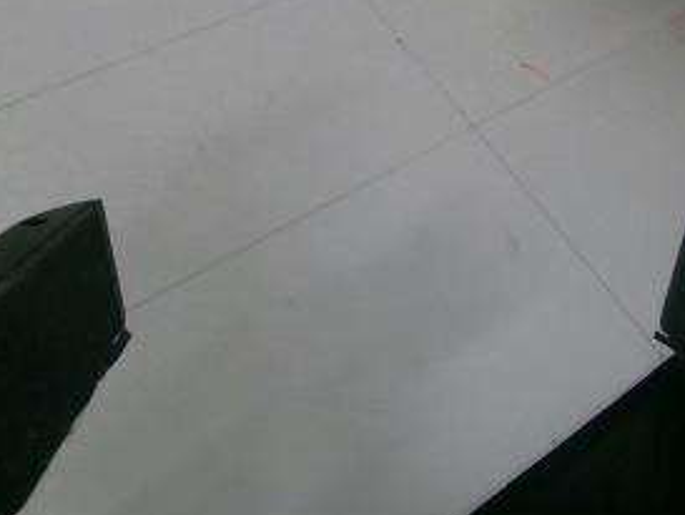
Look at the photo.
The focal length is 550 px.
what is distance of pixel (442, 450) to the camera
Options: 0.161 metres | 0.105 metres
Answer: 0.161 metres
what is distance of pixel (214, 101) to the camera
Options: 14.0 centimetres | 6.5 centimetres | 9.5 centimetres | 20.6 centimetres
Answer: 20.6 centimetres
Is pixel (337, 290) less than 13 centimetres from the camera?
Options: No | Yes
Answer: No
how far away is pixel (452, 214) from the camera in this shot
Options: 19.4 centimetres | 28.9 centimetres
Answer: 19.4 centimetres
